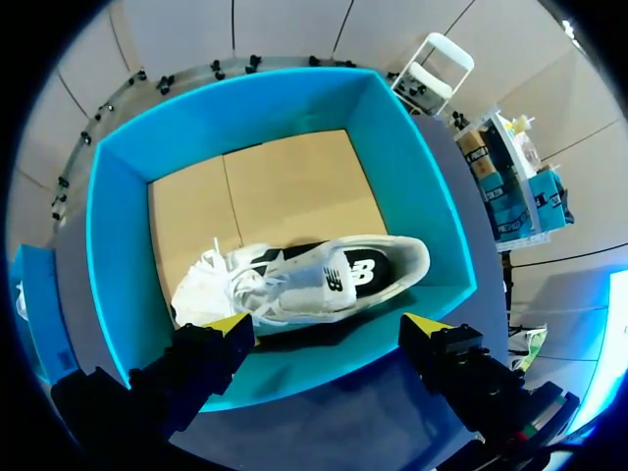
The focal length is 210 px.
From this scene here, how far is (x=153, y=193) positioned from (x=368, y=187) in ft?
1.154

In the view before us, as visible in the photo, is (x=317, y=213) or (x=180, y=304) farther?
(x=317, y=213)

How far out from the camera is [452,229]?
0.634 ft

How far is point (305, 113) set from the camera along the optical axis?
25.8 cm

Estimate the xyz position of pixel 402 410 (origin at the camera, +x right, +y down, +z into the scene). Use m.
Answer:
(0.141, 0.320, 0.273)

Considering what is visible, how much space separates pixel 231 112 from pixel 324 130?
0.553 ft

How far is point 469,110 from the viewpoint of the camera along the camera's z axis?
4.792 feet

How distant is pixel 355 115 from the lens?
0.284m

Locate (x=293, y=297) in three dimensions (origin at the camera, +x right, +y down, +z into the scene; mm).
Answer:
(-30, 50, 177)

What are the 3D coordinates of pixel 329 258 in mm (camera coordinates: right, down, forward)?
(1, 15, 184)

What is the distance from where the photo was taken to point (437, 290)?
222 millimetres

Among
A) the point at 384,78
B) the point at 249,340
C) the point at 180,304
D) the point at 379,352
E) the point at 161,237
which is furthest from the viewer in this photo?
the point at 384,78

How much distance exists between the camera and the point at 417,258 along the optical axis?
0.189 metres

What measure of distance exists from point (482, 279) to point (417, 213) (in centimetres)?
29.2

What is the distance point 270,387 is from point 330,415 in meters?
0.213

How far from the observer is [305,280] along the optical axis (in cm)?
18.1

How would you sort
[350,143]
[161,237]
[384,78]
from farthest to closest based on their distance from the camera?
[384,78] → [350,143] → [161,237]

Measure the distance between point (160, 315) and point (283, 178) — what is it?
26.7cm

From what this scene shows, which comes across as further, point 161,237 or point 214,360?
point 161,237

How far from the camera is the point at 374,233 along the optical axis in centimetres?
31.0

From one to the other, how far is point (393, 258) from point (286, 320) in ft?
0.495

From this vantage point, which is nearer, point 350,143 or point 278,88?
point 278,88

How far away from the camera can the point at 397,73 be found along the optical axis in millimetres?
1496
